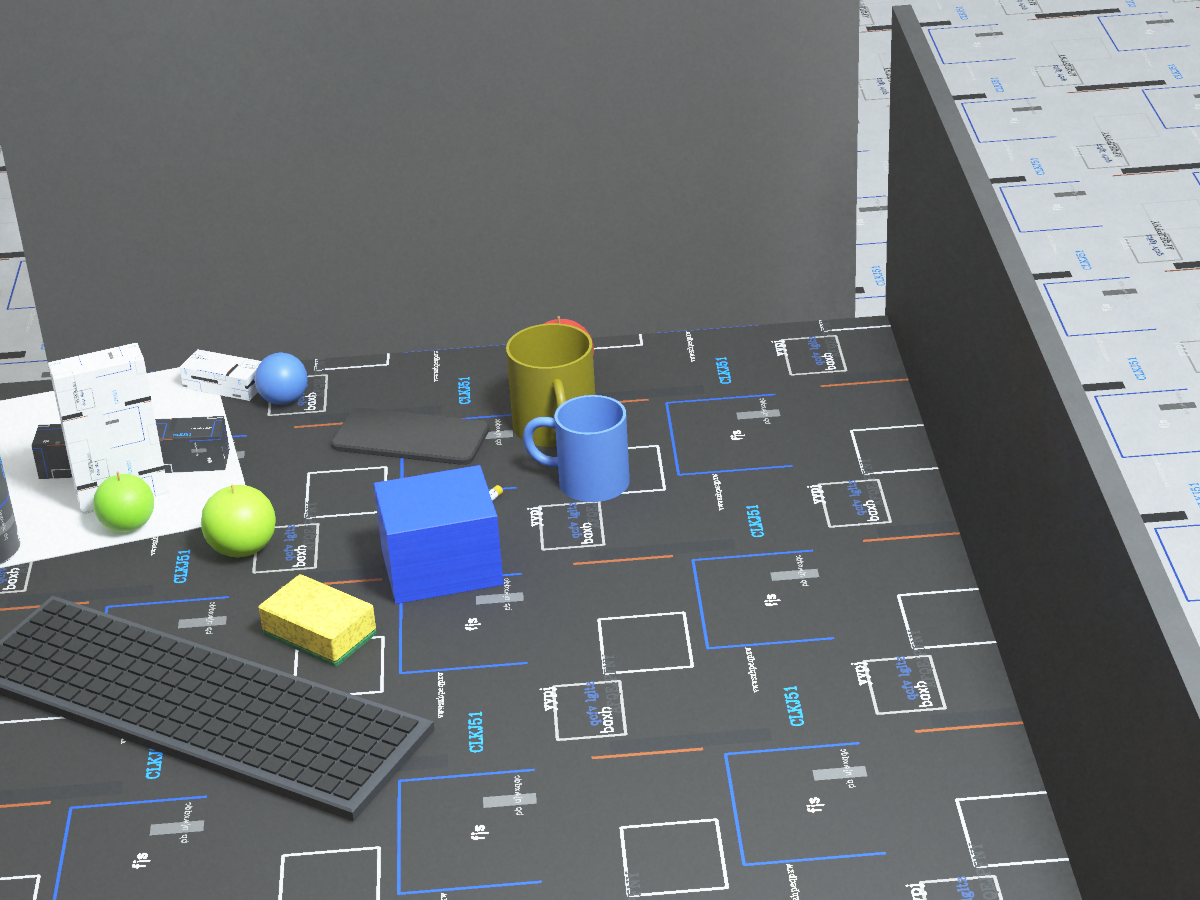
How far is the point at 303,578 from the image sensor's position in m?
2.20

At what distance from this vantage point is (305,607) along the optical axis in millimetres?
2161

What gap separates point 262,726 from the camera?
2.05m

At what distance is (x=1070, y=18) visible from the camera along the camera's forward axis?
198.77 inches

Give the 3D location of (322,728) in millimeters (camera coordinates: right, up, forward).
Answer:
(-245, -246, 2045)

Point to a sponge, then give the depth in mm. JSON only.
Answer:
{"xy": [317, 620], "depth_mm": 2144}

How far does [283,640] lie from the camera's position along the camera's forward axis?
217.1cm

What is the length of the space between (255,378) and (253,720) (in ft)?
1.80

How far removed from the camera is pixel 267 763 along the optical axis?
2.01 metres

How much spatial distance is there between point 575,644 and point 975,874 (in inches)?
17.97

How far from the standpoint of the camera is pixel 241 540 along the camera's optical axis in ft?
7.40

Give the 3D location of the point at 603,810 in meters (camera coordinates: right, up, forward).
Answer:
(0.003, -0.306, 1.965)

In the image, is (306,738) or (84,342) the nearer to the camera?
(306,738)

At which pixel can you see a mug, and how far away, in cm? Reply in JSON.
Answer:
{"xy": [587, 447], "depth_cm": 230.4}

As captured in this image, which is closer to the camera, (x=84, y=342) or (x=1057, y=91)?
(x=84, y=342)

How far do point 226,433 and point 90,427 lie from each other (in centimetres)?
16.7

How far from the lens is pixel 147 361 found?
2977mm

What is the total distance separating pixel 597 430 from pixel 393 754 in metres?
0.49

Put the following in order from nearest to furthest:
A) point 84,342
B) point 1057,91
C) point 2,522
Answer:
point 2,522 < point 84,342 < point 1057,91
